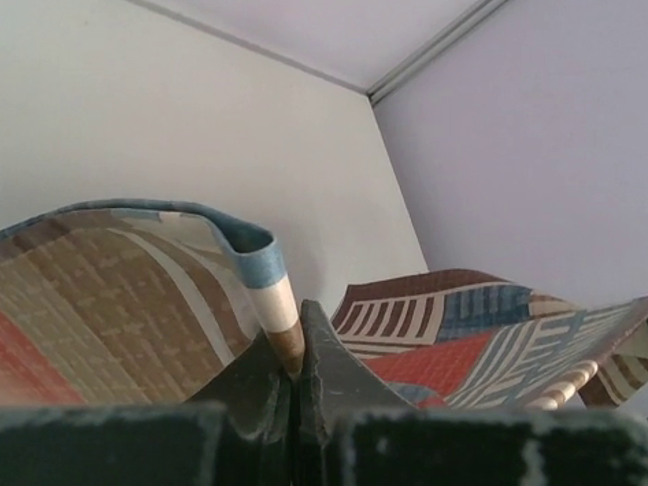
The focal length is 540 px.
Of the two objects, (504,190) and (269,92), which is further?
(504,190)

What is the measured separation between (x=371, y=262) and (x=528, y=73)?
1.411 ft

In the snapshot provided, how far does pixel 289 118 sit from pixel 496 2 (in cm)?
44.0

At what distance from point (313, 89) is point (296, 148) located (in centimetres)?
16.8

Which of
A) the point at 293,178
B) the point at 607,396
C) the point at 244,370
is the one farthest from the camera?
the point at 293,178

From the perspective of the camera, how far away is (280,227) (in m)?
0.743

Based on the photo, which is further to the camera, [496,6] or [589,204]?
[496,6]

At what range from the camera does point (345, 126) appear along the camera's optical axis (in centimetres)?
98.4

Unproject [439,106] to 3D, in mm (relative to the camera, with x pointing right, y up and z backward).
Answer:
(223, 266, -1047)

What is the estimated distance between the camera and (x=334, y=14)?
0.908m

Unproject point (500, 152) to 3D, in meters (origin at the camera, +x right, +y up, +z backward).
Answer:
(0.312, 0.160, -0.953)

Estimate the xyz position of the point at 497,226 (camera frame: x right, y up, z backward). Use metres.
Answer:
(0.304, 0.029, -0.945)

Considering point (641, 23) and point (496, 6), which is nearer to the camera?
point (641, 23)

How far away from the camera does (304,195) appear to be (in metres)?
0.811

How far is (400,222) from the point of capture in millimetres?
973

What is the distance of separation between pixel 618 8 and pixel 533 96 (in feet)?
0.563

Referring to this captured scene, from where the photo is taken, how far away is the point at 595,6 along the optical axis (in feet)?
2.822

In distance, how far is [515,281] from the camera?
914 millimetres

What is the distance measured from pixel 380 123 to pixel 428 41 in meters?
0.188

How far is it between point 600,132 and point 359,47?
44.5cm

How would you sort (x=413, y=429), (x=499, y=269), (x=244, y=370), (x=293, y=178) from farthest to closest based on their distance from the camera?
1. (x=499, y=269)
2. (x=293, y=178)
3. (x=244, y=370)
4. (x=413, y=429)

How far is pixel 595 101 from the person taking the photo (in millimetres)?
850

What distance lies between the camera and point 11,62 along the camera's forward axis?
559 millimetres
